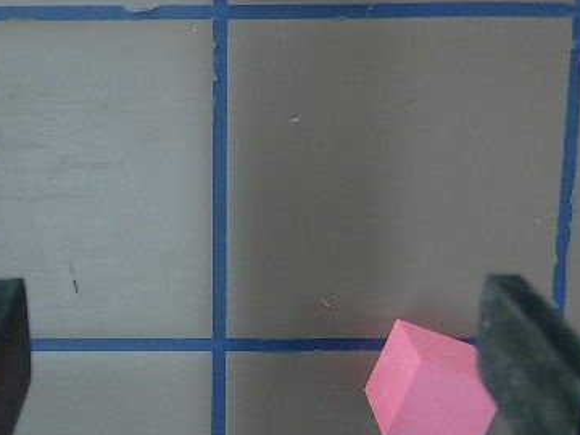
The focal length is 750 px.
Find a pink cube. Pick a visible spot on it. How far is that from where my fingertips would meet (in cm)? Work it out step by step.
Where the fingertips would meet: at (252, 293), depth ≈ 15.9 cm
Pink cube: at (430, 401), depth ≈ 47.2 cm
Ahead = object depth - fingertip depth = 47.2 - 15.9 = 31.3 cm
Right of the fingertips ≈ 13.4 cm
Down from the fingertips ≈ 14.5 cm
Total distance = √(ahead² + right² + down²) = √(31.3² + 13.4² + 14.5²) = 37.0 cm
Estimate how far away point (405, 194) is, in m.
0.520
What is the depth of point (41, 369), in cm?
54.4
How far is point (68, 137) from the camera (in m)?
0.517
